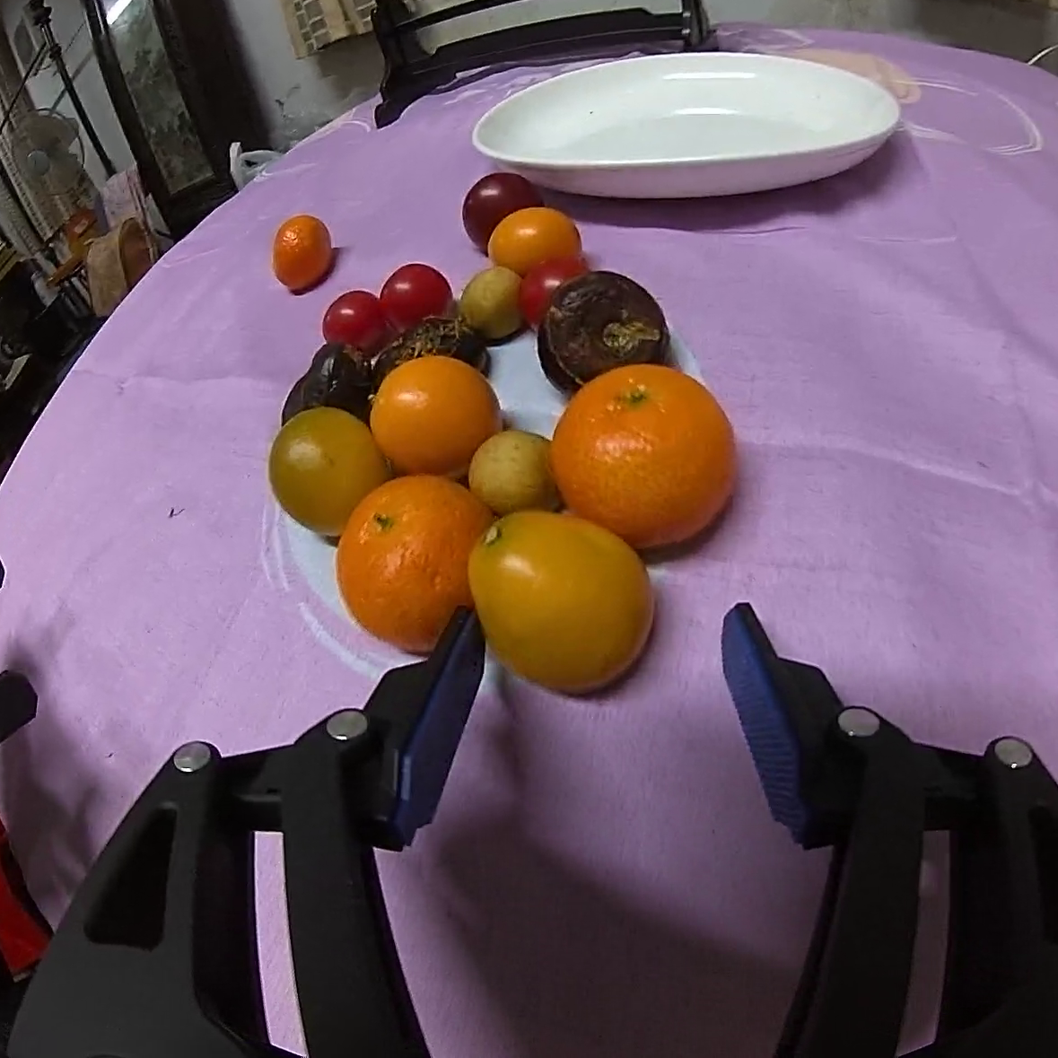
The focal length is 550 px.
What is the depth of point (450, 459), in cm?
14.8
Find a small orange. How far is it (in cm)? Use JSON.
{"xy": [433, 407], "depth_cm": 14.5}
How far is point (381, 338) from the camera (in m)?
0.214
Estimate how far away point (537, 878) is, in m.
0.095
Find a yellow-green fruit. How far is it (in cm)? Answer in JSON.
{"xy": [509, 476], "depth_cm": 13.6}
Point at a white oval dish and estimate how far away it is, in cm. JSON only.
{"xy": [663, 124], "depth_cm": 30.7}
